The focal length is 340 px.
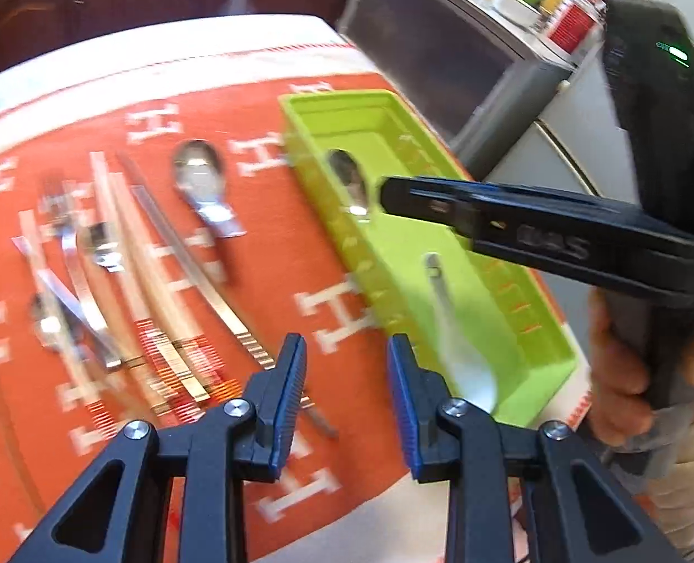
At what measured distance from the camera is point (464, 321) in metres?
0.261

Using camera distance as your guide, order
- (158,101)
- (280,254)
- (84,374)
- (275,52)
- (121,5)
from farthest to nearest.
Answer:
(121,5)
(275,52)
(158,101)
(280,254)
(84,374)

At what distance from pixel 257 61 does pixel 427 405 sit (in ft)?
1.310

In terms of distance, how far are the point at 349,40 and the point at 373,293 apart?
3.048 ft

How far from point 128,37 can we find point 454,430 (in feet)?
1.726

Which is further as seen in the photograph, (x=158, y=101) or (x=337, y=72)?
(x=337, y=72)

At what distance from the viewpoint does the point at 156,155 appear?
0.239m

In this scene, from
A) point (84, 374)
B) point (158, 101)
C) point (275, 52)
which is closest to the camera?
point (84, 374)

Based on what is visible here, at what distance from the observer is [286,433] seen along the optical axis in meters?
0.079

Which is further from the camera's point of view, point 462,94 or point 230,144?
point 462,94

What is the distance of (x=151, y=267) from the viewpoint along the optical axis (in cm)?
20.2

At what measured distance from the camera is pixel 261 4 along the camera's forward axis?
0.686 metres

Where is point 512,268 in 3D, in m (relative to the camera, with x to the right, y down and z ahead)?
(0.131, -0.009, 0.249)

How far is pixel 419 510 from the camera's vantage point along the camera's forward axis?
0.623ft

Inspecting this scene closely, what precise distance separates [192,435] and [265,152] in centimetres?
25.6

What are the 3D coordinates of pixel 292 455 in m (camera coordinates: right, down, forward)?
(-0.033, 0.106, 0.186)

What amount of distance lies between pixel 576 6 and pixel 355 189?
665 mm

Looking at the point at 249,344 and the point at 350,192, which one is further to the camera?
the point at 350,192

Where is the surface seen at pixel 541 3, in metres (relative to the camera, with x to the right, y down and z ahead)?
(0.491, -0.678, 0.534)

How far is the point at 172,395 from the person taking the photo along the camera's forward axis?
177 millimetres

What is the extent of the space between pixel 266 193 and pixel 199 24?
1.089 feet

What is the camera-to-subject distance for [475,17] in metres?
0.491

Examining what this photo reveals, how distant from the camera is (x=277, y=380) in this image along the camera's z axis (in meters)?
0.092
